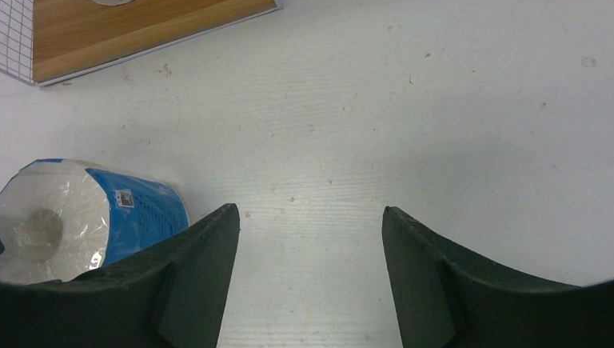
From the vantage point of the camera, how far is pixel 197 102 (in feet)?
1.171

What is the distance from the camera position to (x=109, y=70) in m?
0.390

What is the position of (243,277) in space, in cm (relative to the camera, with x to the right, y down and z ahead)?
(-5.6, 9.1, 30.9)

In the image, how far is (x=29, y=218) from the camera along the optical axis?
9.51 inches

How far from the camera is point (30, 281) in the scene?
23.2 centimetres

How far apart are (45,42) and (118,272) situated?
0.451 meters

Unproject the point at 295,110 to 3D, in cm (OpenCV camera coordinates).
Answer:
(-1.1, -6.1, 33.1)

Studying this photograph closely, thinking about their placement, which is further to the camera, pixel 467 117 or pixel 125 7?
pixel 125 7

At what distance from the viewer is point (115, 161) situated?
364 millimetres

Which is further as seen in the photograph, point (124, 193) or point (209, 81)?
point (209, 81)

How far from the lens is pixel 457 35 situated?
1.020 ft

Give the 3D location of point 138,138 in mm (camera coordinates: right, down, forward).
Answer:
(-174, -37, 363)

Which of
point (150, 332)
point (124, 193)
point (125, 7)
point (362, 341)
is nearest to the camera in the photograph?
point (150, 332)

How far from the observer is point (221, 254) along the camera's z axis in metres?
0.122

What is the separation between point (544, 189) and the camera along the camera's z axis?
0.883ft

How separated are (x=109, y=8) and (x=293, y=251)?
341 mm

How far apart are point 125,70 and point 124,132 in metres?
0.074

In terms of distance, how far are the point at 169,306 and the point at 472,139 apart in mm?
277

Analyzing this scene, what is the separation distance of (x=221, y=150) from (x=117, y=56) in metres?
0.170

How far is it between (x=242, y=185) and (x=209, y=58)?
0.469ft

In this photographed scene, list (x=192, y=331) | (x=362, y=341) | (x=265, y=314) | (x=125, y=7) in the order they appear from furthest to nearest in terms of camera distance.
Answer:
(x=125, y=7) > (x=265, y=314) > (x=362, y=341) > (x=192, y=331)

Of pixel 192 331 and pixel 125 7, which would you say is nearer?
pixel 192 331

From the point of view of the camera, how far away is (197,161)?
34.3 centimetres
